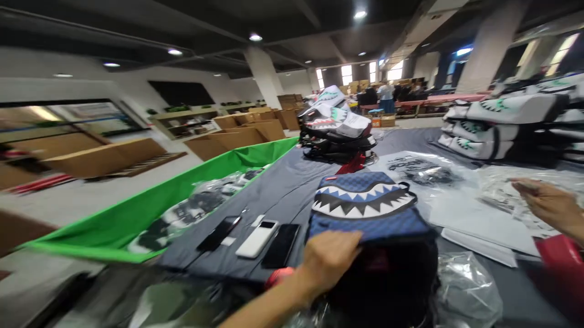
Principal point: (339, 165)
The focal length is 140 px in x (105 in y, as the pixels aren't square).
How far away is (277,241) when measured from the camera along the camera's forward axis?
0.501 meters

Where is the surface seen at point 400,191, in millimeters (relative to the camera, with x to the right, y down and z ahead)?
(229, 132, 542)

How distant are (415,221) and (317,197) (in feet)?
1.040

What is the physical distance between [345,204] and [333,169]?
0.508 metres

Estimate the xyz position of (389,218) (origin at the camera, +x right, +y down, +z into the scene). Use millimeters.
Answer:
(135, 195, 390)

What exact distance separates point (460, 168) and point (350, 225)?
32.37 inches

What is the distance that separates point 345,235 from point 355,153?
0.713 metres

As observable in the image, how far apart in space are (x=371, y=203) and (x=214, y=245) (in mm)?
611

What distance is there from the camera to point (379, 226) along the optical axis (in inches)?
13.99

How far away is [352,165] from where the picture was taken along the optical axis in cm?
90.7

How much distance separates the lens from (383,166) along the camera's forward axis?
918 mm

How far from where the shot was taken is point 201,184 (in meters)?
1.551

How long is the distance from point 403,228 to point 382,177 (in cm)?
26.8

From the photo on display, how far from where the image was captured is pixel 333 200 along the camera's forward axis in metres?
0.476

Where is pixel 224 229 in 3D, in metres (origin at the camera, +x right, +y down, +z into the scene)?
(-0.475, 0.355, 0.591)

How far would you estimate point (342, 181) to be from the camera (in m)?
0.568

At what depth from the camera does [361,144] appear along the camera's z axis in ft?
2.939

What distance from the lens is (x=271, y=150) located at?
229.0 cm
